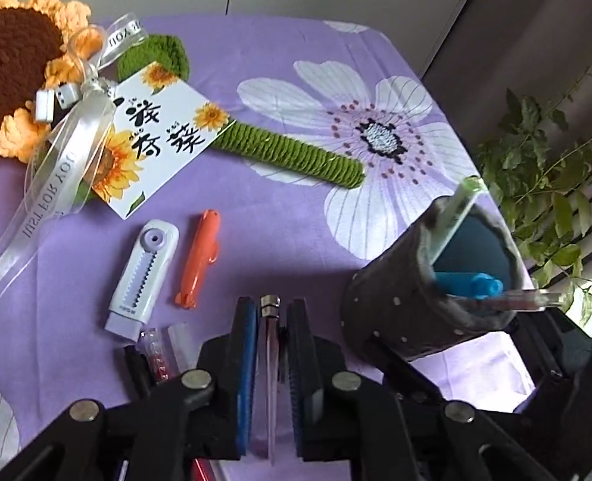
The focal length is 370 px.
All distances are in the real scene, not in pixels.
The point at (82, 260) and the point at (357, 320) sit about 17.6 centimeters from each other.
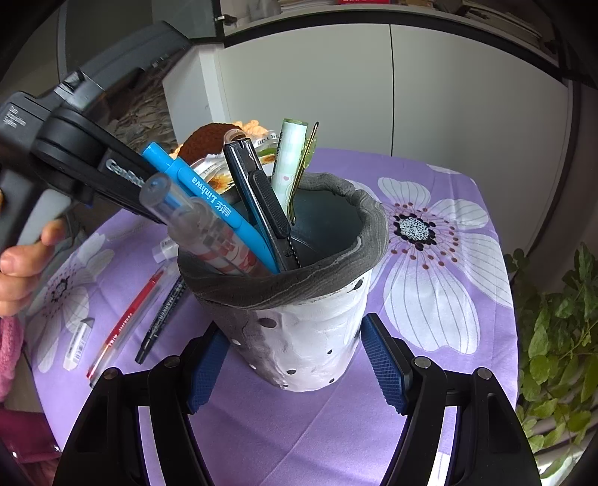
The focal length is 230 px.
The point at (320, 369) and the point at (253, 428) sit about 5.7 centimeters from each other.
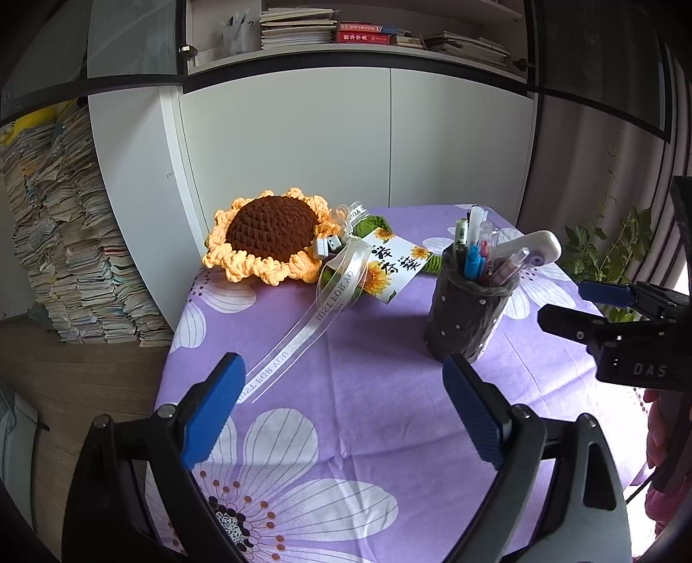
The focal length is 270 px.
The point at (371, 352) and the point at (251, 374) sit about 11.8 centimeters from each other.
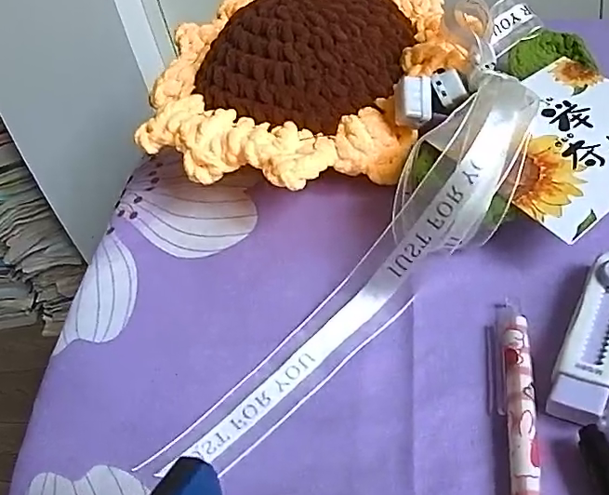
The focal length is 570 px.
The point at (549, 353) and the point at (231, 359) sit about 13.1 centimeters from each other.
